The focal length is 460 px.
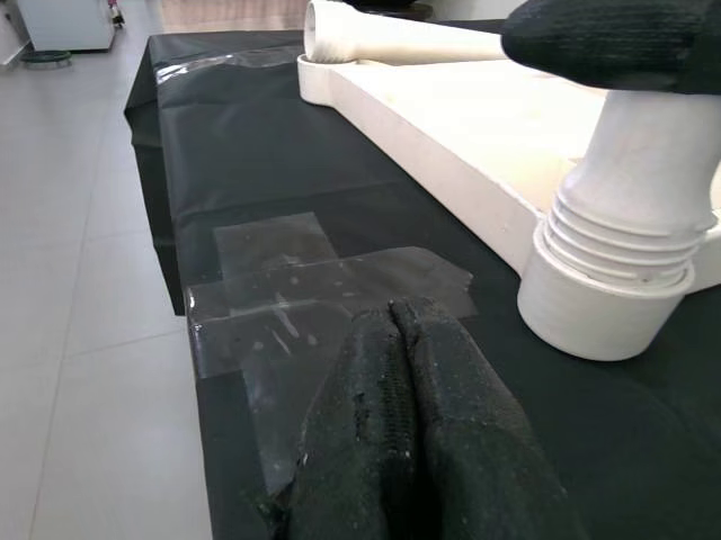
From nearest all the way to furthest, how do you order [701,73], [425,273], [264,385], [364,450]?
[364,450] → [701,73] → [264,385] → [425,273]

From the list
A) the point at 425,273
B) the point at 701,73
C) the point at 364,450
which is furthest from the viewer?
the point at 425,273

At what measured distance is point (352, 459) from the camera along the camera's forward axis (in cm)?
5.9

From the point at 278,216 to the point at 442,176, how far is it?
0.10m

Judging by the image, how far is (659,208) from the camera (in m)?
0.15

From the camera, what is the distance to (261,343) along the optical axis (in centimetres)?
18.9

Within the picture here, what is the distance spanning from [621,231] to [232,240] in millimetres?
182

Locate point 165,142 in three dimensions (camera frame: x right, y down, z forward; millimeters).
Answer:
(-151, -98, 347)

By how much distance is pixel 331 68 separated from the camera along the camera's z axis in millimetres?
402

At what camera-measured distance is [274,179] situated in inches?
11.89

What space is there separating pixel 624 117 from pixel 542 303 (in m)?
0.08

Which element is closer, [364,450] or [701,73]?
[364,450]

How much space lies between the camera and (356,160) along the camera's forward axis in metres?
0.33

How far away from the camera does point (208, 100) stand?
16.25 inches

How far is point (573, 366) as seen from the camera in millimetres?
187

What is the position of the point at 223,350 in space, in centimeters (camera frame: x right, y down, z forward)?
(-5.6, 3.2, 18.4)

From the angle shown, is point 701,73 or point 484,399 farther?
point 701,73

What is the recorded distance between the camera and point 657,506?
145 mm

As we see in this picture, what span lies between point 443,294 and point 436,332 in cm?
14.4

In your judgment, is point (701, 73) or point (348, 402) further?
point (701, 73)

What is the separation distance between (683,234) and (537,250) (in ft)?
0.16

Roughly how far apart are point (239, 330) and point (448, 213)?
146 mm

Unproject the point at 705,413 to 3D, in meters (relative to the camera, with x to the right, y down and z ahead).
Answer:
(0.128, 0.054, 0.172)
